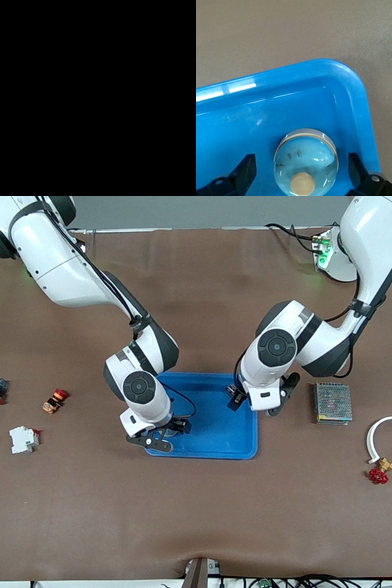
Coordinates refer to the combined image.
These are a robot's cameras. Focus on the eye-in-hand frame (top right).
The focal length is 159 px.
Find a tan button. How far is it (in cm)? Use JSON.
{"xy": [302, 184], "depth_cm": 12.5}
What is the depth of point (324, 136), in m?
0.155
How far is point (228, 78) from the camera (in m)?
0.163
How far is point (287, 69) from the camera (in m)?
0.125
